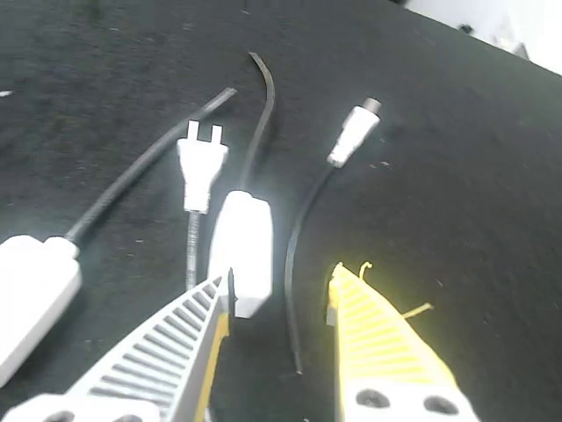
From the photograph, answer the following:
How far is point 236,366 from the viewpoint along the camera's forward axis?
0.175m

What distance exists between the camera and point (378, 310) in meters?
0.104

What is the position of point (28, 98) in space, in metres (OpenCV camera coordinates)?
(-0.126, -0.056, 0.209)

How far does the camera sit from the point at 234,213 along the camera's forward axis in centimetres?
18.3

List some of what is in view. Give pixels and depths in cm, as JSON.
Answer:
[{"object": "two-prong plug", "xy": [201, 167], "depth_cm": 20.7}, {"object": "tabletop", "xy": [105, 53], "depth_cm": 23.8}, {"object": "slim white connector", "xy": [355, 134], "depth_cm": 25.8}]

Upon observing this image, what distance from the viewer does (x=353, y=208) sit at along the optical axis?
0.777 feet

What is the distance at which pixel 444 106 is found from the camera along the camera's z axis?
314 millimetres

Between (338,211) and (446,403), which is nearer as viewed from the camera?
(446,403)

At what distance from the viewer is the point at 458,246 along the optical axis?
246mm

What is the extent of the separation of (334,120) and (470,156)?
0.354ft

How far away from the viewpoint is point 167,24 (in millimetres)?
266

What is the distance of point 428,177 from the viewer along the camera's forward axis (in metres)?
0.269

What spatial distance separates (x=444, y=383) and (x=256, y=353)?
11.4 centimetres

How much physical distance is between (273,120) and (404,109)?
0.108m

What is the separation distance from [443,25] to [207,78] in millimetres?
253

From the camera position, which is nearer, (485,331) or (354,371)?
(354,371)

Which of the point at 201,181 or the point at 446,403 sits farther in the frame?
the point at 201,181

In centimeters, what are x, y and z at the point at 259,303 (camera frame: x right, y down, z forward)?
(-0.5, 4.1, 16.8)
